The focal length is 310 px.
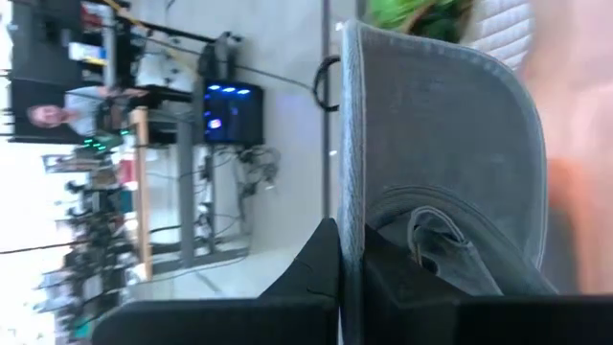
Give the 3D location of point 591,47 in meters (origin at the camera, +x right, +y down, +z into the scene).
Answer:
(0.264, -0.120, 0.287)

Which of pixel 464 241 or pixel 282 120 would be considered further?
pixel 282 120

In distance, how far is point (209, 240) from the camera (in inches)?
106.17

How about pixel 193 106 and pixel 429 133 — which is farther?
pixel 193 106

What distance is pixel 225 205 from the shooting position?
298.0 cm

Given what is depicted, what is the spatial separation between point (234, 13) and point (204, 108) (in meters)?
1.173

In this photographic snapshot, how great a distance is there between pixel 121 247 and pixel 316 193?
1788 millimetres

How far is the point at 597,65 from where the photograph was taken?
28.4cm

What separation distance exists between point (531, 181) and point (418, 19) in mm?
165

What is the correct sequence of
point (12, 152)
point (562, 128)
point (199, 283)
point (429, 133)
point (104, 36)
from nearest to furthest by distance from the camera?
point (429, 133) → point (562, 128) → point (104, 36) → point (12, 152) → point (199, 283)

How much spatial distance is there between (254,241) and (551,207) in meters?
2.510

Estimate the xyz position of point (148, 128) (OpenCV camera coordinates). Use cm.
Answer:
(-120.3, -35.1, 231.6)

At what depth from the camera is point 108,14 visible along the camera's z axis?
7.018 feet

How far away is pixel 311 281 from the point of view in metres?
0.064

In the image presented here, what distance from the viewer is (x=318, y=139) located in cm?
193.6

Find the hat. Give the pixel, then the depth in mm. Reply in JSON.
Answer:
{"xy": [450, 135], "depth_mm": 151}

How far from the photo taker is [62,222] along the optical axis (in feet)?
8.952

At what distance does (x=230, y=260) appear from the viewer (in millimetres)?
2864
